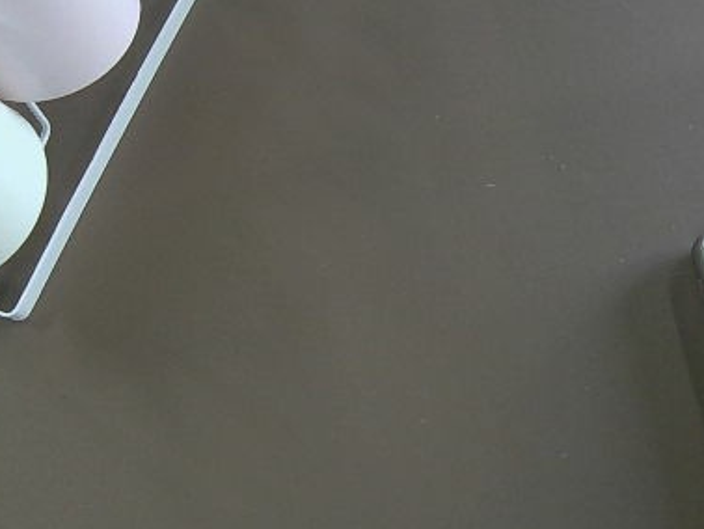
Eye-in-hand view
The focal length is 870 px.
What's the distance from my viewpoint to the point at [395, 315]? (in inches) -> 15.3 in
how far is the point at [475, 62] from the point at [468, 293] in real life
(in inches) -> 4.4 in
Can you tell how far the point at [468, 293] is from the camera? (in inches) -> 15.3 in
